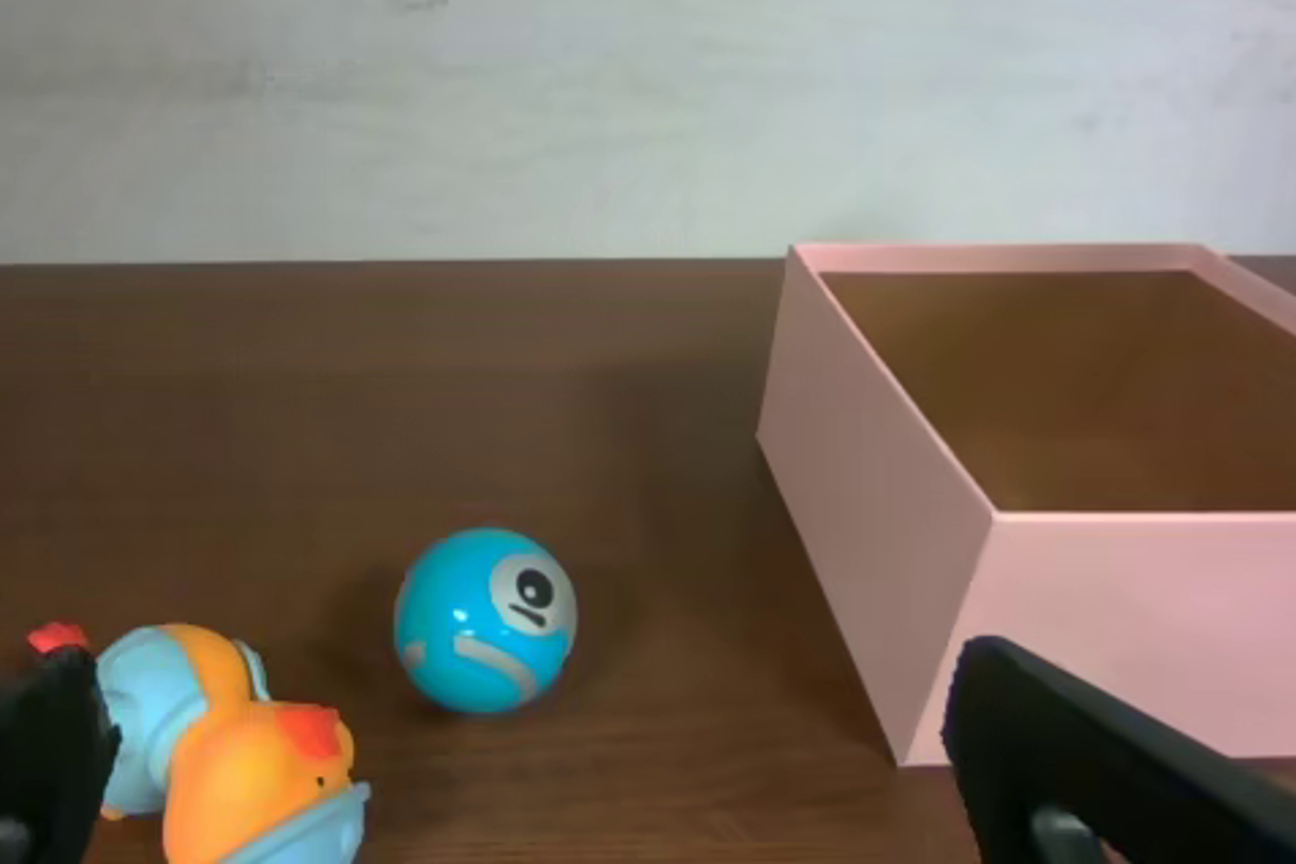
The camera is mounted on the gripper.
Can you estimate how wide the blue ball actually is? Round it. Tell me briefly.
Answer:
Best guess: 2 inches.
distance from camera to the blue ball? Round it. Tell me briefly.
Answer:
Depth: 10 inches.
